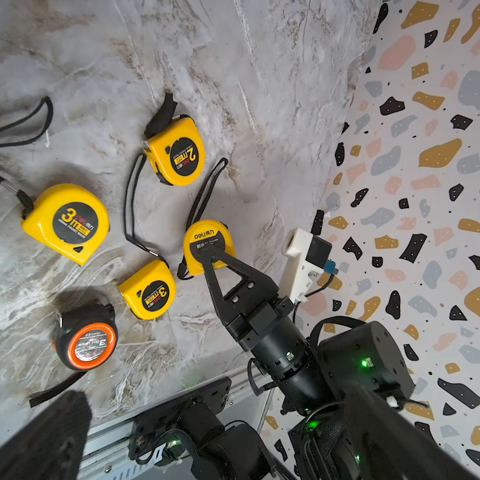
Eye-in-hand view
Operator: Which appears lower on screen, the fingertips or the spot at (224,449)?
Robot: the spot at (224,449)
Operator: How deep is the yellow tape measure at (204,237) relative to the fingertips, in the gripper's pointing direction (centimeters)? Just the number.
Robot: 22.4
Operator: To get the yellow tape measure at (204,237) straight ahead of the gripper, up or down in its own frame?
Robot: down
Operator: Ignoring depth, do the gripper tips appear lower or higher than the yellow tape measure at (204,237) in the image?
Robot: lower
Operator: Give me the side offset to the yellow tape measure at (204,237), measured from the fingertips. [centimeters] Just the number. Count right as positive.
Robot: -1.5
